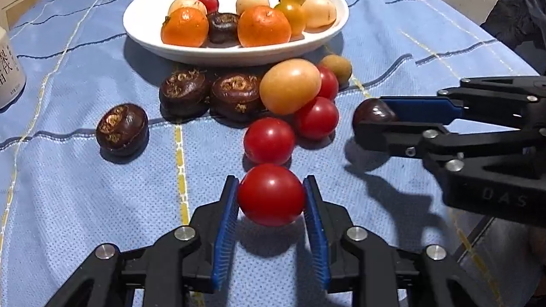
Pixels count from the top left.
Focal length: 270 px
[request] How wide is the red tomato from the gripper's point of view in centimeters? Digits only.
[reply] 2.9
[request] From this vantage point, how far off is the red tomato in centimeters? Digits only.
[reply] 10.5
